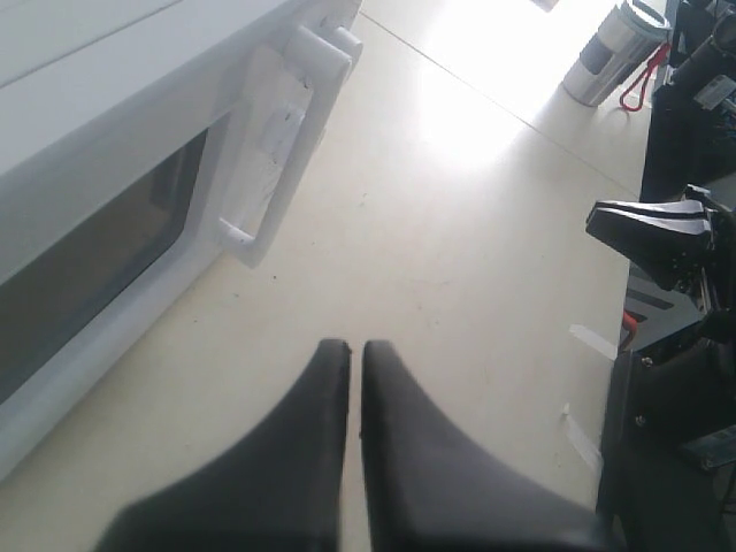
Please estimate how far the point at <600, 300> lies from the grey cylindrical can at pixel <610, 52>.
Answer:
399mm
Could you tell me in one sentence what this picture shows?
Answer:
A close-up view over a pale surface shows a white cabinet-like unit with a handle on the left, a grey cylindrical object at the upper right, black machinery along the right side and dark gripper fingers at the bottom.
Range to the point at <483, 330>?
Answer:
534mm
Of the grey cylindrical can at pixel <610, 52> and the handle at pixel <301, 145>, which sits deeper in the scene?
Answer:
The grey cylindrical can
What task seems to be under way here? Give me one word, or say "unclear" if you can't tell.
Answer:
Unclear
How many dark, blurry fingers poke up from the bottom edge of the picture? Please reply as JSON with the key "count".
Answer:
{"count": 2}
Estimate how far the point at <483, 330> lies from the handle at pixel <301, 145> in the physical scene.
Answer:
280mm
